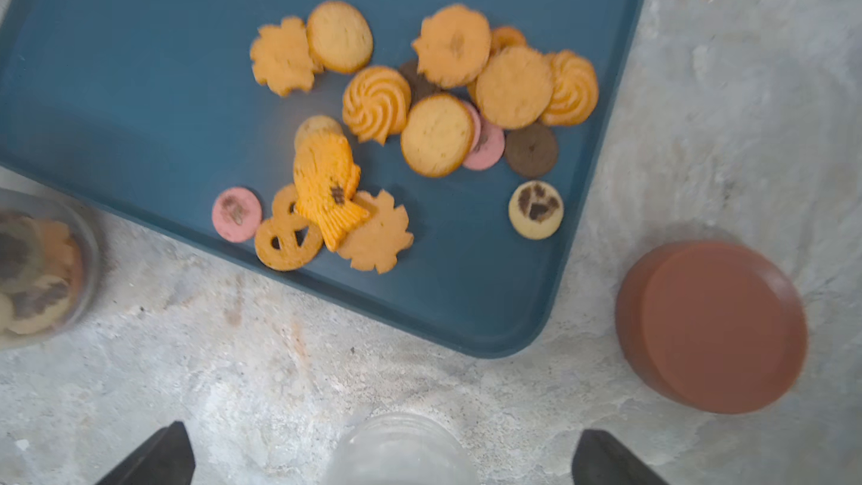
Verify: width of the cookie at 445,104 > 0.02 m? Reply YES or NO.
YES.
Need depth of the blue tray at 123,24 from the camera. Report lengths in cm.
About 26.7 cm from the camera.
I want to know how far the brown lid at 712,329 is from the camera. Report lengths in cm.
It's 20.3 cm away.
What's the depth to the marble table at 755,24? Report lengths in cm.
Around 23.6 cm.
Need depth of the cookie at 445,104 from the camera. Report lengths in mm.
I'd estimate 219 mm.
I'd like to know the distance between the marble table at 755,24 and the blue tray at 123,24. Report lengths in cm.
It comes to 39.3 cm.
